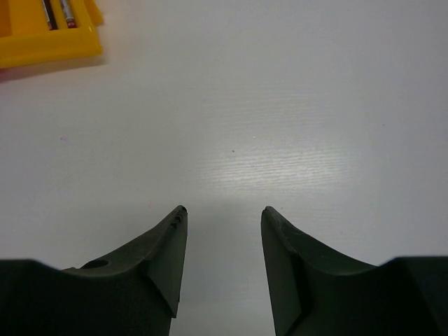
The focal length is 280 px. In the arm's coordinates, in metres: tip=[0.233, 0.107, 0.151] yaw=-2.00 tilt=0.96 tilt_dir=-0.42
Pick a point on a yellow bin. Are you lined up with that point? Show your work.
Yellow bin: pixel (29, 42)
Where the gripper would land, going straight down: (227, 208)
Gap right in the picture ≈ -0.203 m
Gap up in the picture ≈ 0.172 m
Picture right, in the arm's axes = (cos(yaw), sin(yaw)) = (cos(-2.00), sin(-2.00)) = (-0.416, -0.909)
Picture up, in the arm's axes = (-sin(yaw), cos(yaw)) = (0.909, -0.416)
Move = gap right × picture right + gap up × picture up = -0.203 × (-0.416, -0.909) + 0.172 × (0.909, -0.416) = (0.241, 0.113) m
Target = tip + move = (0.233, 0.107) + (0.241, 0.113) = (0.474, 0.220) m
Length of the move = √(0.241² + 0.113²) = 0.266 m
Lined up (within 0.02 m)? 0.266 ≥ 0.02, so no
